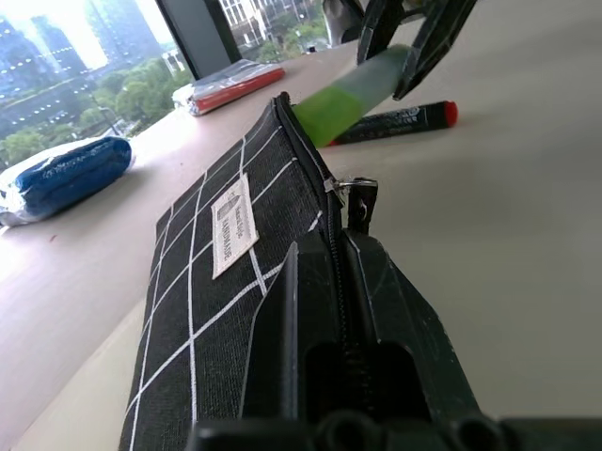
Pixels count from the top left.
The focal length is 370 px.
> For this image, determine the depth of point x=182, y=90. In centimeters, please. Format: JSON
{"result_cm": 65.5}
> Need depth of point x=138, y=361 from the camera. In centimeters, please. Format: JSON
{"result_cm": 17.6}
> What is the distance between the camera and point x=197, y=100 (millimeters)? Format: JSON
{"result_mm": 577}
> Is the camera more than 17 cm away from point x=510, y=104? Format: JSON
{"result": true}
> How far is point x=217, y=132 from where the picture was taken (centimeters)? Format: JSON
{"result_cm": 48.1}
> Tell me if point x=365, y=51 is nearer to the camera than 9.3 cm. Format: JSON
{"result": false}
